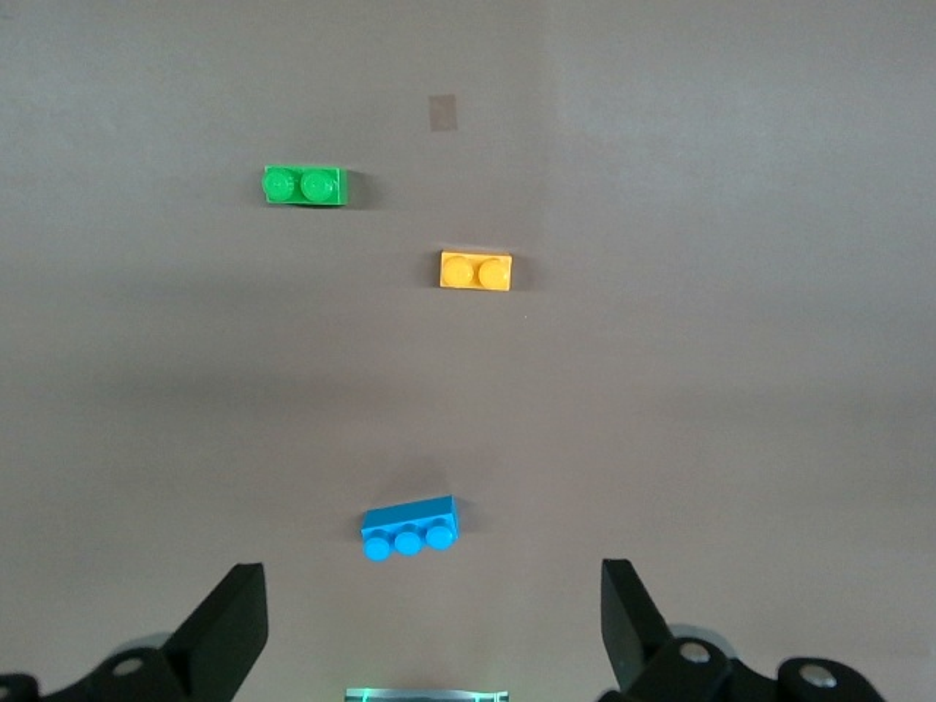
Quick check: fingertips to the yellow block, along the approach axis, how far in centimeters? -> Around 35.1 centimetres.
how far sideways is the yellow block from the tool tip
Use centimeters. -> 0.8 centimetres to the right.
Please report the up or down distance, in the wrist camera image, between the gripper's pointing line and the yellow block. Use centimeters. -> 10.8 centimetres up.
